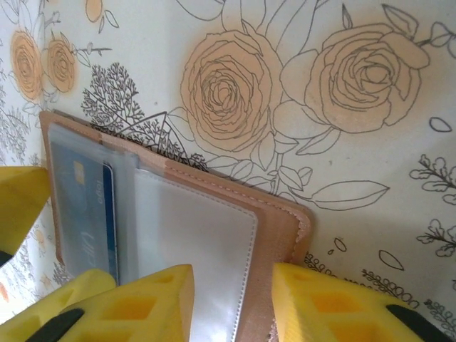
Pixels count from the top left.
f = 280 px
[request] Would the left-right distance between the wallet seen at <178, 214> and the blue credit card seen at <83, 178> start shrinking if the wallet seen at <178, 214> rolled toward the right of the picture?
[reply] no
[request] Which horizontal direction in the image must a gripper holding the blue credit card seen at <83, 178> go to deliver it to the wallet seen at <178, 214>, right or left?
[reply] right
